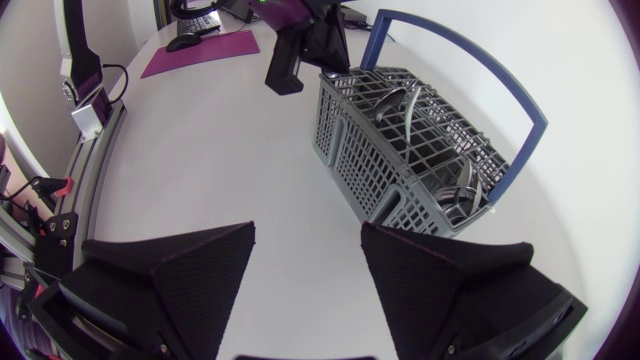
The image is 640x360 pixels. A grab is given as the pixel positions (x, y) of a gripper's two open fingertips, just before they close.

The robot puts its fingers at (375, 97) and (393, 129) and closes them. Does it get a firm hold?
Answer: Yes

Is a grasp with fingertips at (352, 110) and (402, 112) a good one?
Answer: No

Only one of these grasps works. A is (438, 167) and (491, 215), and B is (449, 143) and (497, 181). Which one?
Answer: A

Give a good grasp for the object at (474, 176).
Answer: [[458, 167], [462, 217]]

